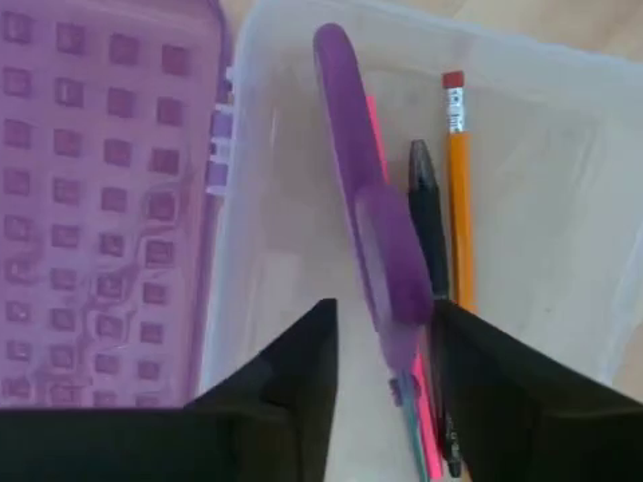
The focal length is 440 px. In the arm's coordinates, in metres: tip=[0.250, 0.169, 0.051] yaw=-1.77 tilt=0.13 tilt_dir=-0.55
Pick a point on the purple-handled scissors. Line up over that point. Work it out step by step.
Purple-handled scissors: at (371, 229)
Spot straight below the gripper: (387, 320)
Offset right in the image ≈ -0.005 m
Offset up in the image ≈ 0.025 m
Image right, in the arm's axes = (cos(yaw), sin(yaw)) = (cos(-1.77), sin(-1.77)) = (-0.198, -0.980)
Image up, in the arm's axes = (-sin(yaw), cos(yaw)) = (0.980, -0.198)
Move = offset right * image right + offset up * image up = -0.005 * (-0.198, -0.980) + 0.025 * (0.980, -0.198) = (0.025, 0.000) m
Goal = tip + move = (0.250, 0.169) + (0.025, 0.000) = (0.275, 0.169) m
Distance to move = sqrt(0.025^2 + 0.000^2) = 0.025 m
Lined up before the move (within 0.02 m)? 0.025 >= 0.02, so no
